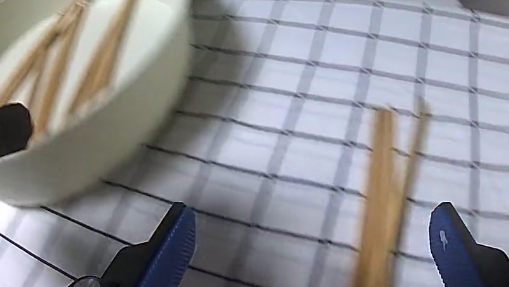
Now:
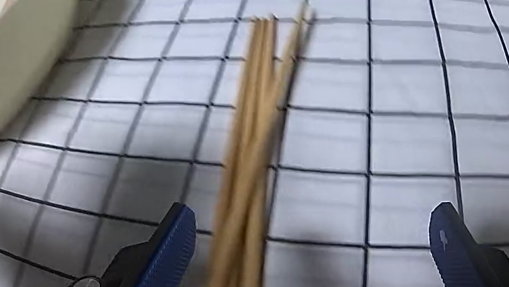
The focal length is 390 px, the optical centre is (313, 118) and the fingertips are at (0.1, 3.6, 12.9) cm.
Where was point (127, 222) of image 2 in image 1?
out of view
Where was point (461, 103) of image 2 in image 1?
out of view
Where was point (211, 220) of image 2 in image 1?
out of view
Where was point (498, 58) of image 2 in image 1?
out of view
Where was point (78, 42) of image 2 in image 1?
[191, 93]
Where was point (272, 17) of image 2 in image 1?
[391, 107]
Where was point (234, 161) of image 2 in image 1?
[366, 247]
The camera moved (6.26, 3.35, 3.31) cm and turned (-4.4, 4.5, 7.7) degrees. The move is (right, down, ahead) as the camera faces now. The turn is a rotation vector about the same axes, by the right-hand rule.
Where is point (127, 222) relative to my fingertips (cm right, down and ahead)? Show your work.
In image 1: out of view, so can't triangulate
Estimated depth ≈ 18.6 cm
Right of the camera ≈ -9.9 cm
Down from the camera ≈ 5.5 cm
From the fingertips = (right, down, depth) - fingertips = (-9.9, 5.5, 18.6) - (0.1, 3.6, 12.9) = (-10.0, 1.9, 5.7) cm
Would closing now pinch that exact spot? no
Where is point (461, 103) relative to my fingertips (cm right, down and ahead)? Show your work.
In image 1: out of view, so can't triangulate
Estimated depth ≈ 21.9 cm
Right of the camera ≈ 8.8 cm
Down from the camera ≈ -0.9 cm
From the fingertips = (right, down, depth) - fingertips = (8.8, -0.9, 21.9) - (0.1, 3.6, 12.9) = (8.7, -4.5, 9.0) cm
Would closing now pinch that exact spot? no
